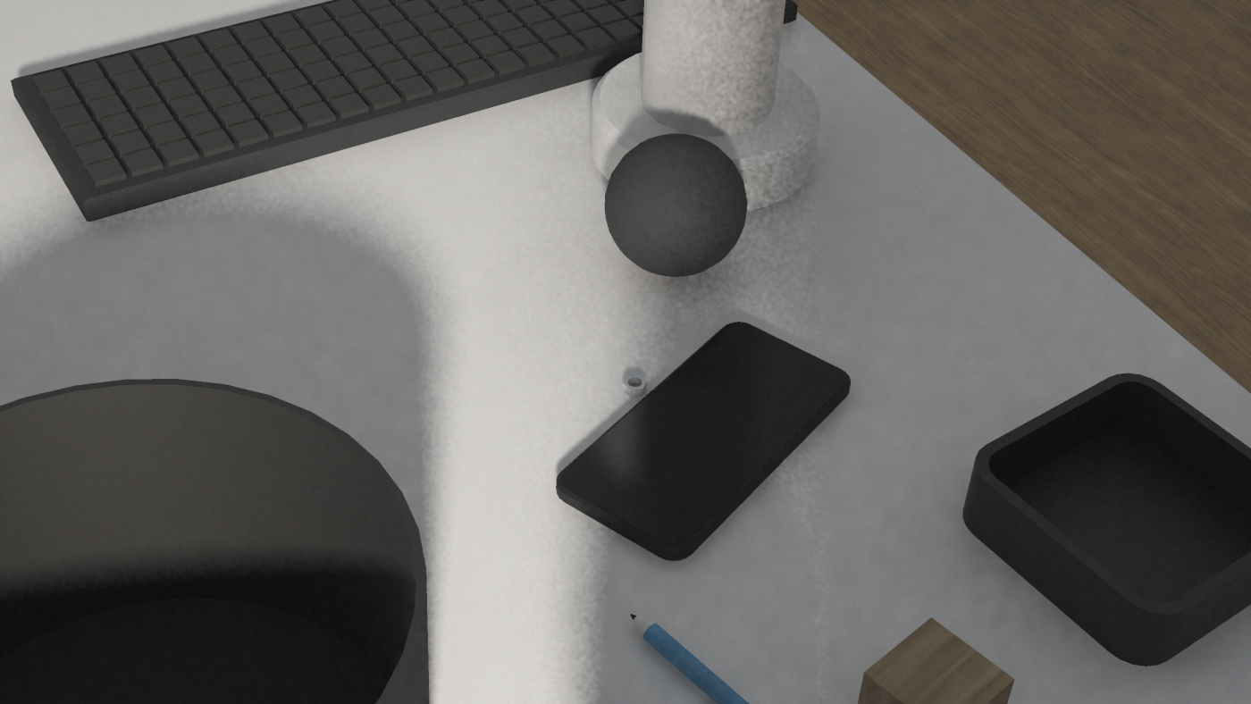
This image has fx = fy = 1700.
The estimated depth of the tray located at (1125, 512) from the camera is 722 mm.
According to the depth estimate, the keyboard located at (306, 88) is 922 mm from the camera.
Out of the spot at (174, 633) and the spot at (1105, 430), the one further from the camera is the spot at (1105, 430).
